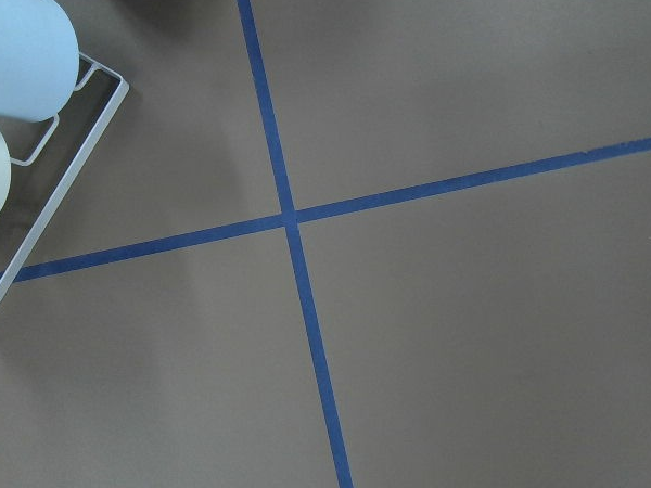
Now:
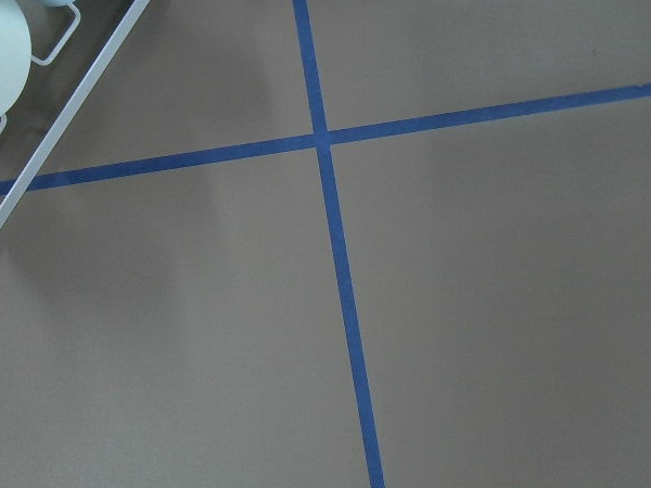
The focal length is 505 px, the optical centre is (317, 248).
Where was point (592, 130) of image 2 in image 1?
[544, 196]
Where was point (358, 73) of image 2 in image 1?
[321, 155]
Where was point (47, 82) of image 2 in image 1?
[30, 179]
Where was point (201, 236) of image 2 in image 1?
[179, 316]
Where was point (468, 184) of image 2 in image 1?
[429, 254]
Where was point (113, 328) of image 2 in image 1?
[99, 408]
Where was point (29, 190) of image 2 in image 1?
[16, 281]
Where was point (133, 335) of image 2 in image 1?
[119, 415]
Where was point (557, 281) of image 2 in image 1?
[520, 341]
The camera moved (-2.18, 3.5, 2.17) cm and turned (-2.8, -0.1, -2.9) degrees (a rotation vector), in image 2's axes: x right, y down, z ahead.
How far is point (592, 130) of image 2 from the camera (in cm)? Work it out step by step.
In image 1: (544, 196)
Lens distortion: small
Without the rotation = (544, 196) rotated by (2.8, 0.1, 2.9) degrees = (549, 183)
Shift in y = 183 - 130 = 53 px
Pixels from centre = 183 - 248 = -65 px
Depth = (focal length · move down - pixels from centre · move ahead) / shift = (505 · 3.5 - (-65) · 2.17) / 53 = (1767.5 - (-141.05)) / 53 = 1908.55 / 53 = 36.0 cm
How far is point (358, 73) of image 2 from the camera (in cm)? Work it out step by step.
In image 1: (321, 155)
Lens distortion: small
Without the rotation = (321, 155) rotated by (2.8, 0.1, 2.9) degrees = (327, 130)
Shift in y = 130 - 73 = 57 px
Pixels from centre = 130 - 248 = -118 px
Depth = (focal length · move down - pixels from centre · move ahead) / shift = (505 · 3.5 - (-118) · 2.17) / 57 = (1767.5 - (-256.06)) / 57 = 2023.56 / 57 = 35.5 cm
